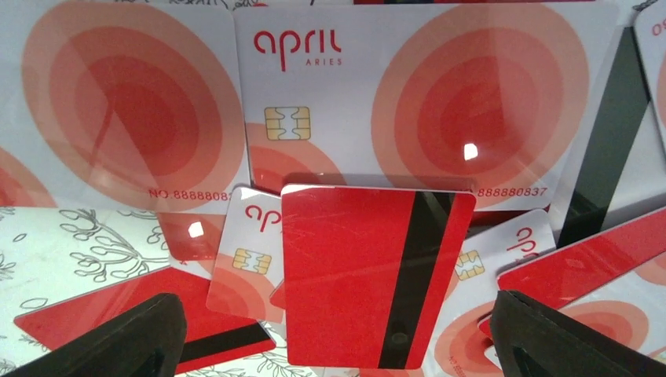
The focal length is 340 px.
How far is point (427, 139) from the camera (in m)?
0.089
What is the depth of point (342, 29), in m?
0.076
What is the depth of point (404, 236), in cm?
10.2
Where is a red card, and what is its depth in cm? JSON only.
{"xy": [373, 239], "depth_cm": 10.2}
